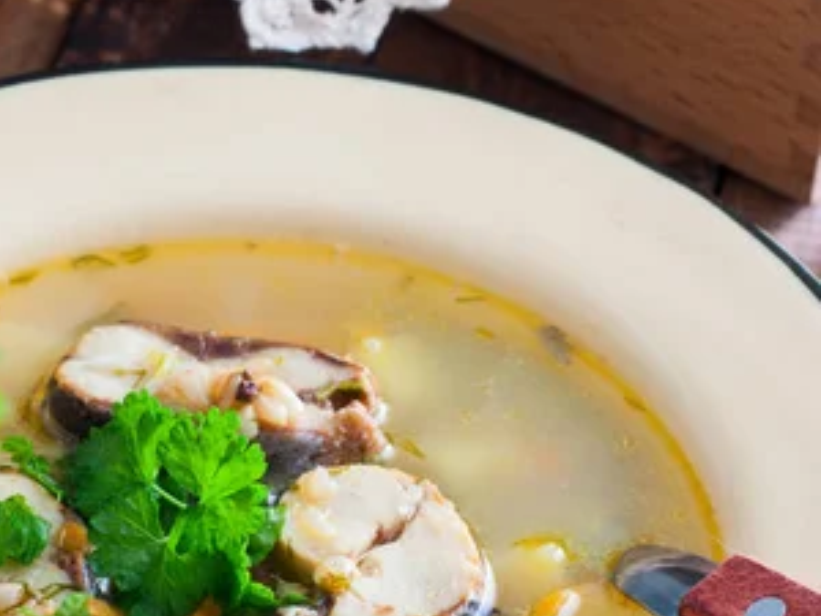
Can you estimate how far the fresh parsley sprig at [173, 510] is from the fish piece in soup at [370, 600]? Round it.
Approx. 4 centimetres
I need the width of the fresh parsley sprig at [173, 510]. Round it.
Approx. 4 centimetres
